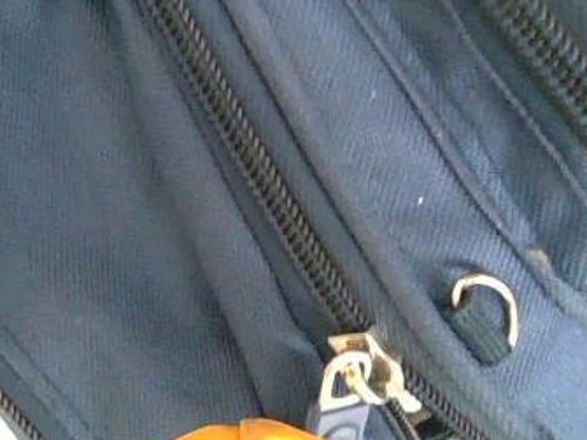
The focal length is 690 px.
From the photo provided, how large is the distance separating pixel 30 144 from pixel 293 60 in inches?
1.99

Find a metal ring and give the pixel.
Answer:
[486,309]

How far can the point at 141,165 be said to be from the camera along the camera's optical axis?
0.118 m

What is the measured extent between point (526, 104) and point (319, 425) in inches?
2.17

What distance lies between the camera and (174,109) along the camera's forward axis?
0.353ft

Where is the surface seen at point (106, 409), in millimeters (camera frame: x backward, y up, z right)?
(-116, -33, -32)

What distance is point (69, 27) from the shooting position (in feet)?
0.379

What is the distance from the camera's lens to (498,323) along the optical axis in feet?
0.329

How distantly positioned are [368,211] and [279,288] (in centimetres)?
2.2

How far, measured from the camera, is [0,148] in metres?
0.113

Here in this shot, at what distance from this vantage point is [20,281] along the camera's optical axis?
11.3 centimetres

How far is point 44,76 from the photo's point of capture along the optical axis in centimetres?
11.5

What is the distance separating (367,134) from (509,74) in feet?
0.069

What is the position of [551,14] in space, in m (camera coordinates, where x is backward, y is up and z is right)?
(-0.088, 0.026, 0.032)

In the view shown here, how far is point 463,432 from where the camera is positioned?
10.3 centimetres
